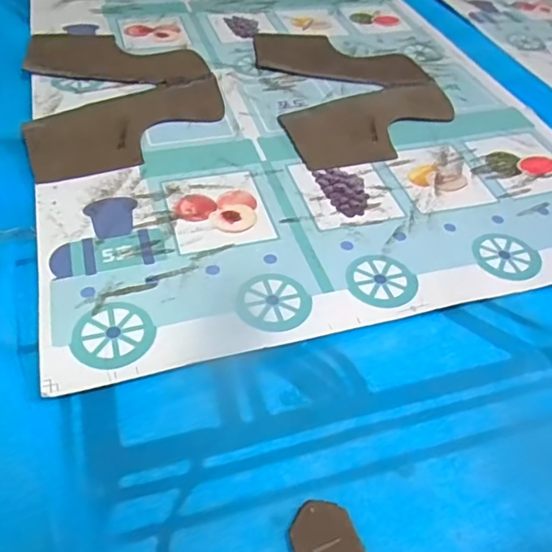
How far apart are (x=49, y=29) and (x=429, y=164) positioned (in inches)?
14.03

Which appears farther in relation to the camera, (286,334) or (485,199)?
(485,199)

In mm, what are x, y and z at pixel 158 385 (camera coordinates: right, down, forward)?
(-56, 52, 254)

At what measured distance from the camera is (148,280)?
0.954 feet

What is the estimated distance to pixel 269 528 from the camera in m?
0.215

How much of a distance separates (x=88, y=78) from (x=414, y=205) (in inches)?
10.79

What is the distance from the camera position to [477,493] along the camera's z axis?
23.4cm

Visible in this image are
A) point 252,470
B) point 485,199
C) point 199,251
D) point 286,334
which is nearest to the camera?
point 252,470

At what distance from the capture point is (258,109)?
41.5 cm

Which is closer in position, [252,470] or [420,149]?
[252,470]

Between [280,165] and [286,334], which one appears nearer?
[286,334]

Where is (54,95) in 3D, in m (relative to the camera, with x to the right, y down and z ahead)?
(-0.167, -0.137, 0.406)

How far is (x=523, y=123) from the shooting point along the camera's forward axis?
426 millimetres

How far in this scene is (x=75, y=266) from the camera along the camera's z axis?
0.969 feet

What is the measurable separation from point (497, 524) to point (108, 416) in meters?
0.175

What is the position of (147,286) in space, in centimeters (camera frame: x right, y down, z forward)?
(-6.9, 0.5, 28.8)

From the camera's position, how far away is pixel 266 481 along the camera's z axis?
0.228 m

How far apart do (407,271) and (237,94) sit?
21.1cm

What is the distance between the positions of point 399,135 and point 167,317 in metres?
0.231

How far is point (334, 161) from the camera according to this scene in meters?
0.376

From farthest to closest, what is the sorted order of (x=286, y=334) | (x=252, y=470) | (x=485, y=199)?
(x=485, y=199) → (x=286, y=334) → (x=252, y=470)

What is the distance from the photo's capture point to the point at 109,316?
272 millimetres

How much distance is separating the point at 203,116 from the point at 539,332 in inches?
10.66
